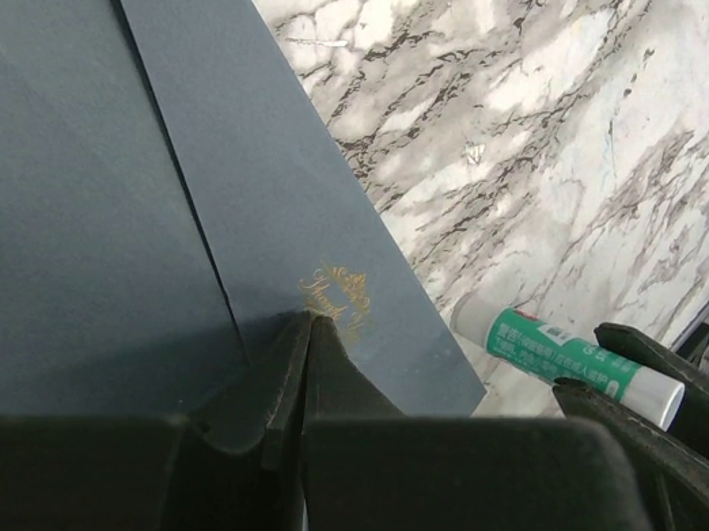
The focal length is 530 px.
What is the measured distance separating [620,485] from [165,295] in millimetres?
104

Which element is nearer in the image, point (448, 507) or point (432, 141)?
point (448, 507)

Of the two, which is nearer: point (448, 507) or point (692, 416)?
point (448, 507)

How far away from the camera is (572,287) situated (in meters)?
0.275

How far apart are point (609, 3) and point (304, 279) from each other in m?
0.163

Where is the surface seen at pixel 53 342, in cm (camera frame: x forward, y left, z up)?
(10.5, 6.1, -1.6)

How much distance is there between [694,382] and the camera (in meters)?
0.166

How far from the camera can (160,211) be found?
11.1 centimetres

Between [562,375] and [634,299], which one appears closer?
[562,375]

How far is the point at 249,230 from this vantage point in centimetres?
12.7

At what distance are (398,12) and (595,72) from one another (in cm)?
11.6

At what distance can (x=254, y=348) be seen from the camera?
0.141 metres

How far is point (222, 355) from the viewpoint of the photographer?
13.5 cm

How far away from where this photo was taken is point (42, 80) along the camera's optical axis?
0.089 metres

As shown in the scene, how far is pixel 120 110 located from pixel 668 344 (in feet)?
1.575

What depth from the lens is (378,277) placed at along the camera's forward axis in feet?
0.543

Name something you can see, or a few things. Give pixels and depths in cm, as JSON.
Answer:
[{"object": "glue stick", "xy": [569, 360], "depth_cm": 17.4}, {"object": "blue-grey envelope", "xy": [60, 200], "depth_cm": 9.7}]

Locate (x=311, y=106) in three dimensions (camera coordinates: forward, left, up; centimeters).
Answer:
(12.8, 1.0, 3.8)
